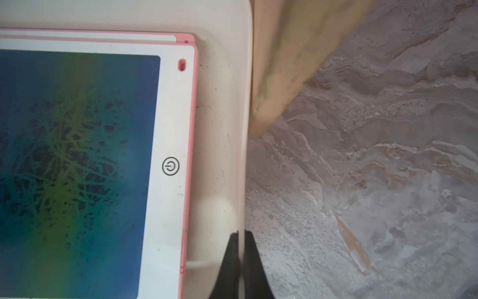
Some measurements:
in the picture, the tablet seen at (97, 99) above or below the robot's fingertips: Above.
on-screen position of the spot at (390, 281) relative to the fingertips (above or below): Below.
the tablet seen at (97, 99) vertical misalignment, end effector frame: 0.063 meters up.
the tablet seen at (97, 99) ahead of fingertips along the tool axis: 0.058 meters.
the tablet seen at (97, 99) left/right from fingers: 0.102 meters to the left.
